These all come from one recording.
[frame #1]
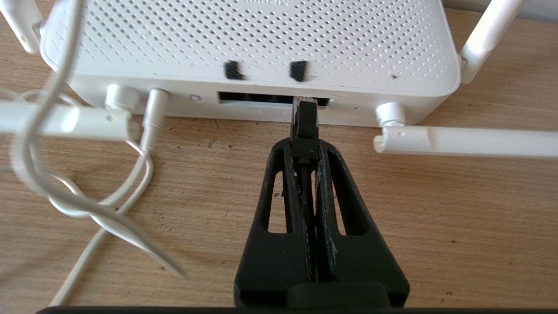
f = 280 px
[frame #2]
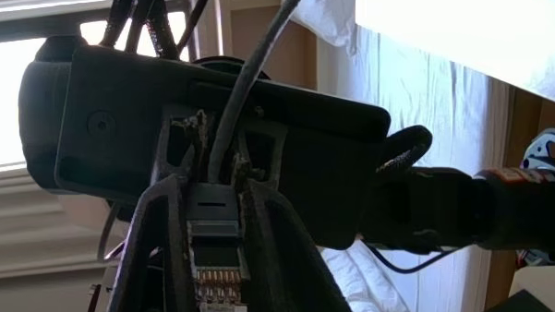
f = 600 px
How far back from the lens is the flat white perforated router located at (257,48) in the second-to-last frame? Roughly 13.7 cm
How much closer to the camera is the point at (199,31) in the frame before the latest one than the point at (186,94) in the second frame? 5.5 cm
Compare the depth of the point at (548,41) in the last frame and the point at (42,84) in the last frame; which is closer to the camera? The point at (42,84) in the last frame
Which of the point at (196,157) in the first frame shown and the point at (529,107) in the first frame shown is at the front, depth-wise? The point at (196,157) in the first frame shown
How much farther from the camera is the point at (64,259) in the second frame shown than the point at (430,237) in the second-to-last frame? 235.2 cm
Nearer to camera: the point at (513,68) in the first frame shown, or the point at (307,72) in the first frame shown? The point at (307,72) in the first frame shown
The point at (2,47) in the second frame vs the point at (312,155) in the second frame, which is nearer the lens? The point at (312,155) in the second frame
